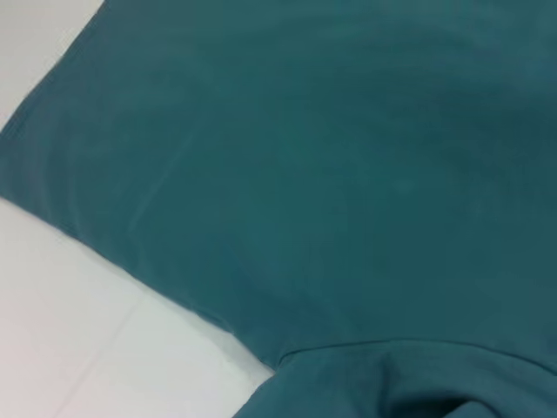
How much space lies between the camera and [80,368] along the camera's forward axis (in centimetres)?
36.0

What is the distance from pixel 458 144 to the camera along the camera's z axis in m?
0.311

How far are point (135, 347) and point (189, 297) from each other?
1.91 inches

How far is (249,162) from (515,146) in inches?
6.75

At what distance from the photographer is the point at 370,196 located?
0.316 metres

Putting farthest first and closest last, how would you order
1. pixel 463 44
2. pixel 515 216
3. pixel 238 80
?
pixel 238 80
pixel 463 44
pixel 515 216

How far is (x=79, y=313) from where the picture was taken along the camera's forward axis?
15.12 inches

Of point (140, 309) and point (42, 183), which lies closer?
point (140, 309)

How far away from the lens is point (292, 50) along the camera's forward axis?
414 millimetres

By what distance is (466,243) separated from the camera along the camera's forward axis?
0.282m

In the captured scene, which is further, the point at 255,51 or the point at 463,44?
the point at 255,51

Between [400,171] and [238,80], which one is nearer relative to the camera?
[400,171]

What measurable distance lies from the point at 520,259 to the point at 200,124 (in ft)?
0.833

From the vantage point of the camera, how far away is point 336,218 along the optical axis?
12.55 inches

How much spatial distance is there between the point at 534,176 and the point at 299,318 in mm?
147

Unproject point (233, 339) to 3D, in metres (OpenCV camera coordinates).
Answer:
(-0.023, 0.077, 0.319)

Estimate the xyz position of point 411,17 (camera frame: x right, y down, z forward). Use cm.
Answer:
(9.7, -13.6, 37.4)

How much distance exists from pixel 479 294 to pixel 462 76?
143 mm

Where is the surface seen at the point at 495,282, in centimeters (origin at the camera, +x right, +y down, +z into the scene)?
(11.1, 3.5, 26.7)

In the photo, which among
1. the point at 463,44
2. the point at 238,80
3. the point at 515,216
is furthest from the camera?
the point at 238,80

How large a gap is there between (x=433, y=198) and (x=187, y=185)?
7.14 inches

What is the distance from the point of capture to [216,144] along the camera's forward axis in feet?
1.315

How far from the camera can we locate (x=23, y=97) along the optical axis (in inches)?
22.19
